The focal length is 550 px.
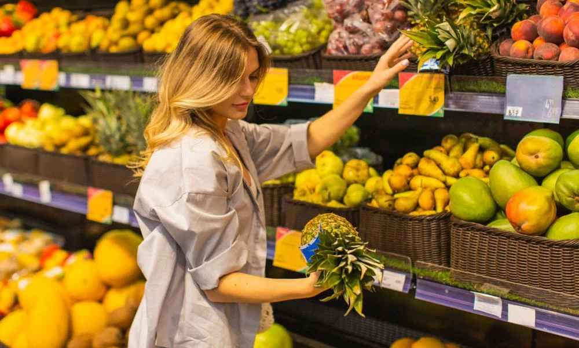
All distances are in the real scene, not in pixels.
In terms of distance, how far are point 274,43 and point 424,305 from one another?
113cm

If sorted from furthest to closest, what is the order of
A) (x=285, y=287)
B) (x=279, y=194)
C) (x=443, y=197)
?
(x=279, y=194) > (x=443, y=197) > (x=285, y=287)

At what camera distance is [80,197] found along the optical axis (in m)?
2.45

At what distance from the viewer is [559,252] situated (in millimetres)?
1248

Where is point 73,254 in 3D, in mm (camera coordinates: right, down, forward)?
(-1047, 392, 2672)

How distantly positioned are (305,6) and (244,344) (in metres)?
1.27

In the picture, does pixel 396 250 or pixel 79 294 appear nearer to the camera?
pixel 396 250

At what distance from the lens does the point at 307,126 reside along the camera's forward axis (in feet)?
5.71

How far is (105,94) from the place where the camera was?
262 centimetres

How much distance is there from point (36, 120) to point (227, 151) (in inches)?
85.4

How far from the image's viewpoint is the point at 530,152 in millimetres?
1373

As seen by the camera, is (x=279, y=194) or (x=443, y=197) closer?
(x=443, y=197)

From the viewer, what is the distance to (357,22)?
1739 millimetres

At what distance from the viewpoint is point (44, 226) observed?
139 inches

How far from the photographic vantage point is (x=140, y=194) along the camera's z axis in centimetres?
131

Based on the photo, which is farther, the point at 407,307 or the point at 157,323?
the point at 407,307

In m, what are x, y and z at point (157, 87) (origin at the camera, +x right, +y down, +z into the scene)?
(-0.51, -0.33, 2.11)

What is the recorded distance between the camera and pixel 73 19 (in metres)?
3.01

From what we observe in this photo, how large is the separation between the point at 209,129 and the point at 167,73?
17cm

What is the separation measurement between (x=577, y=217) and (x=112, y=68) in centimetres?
196

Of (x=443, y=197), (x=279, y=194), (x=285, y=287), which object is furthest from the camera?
(x=279, y=194)

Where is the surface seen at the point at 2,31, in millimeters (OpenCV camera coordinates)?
(-1711, -846, 3277)

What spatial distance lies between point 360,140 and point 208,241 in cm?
116
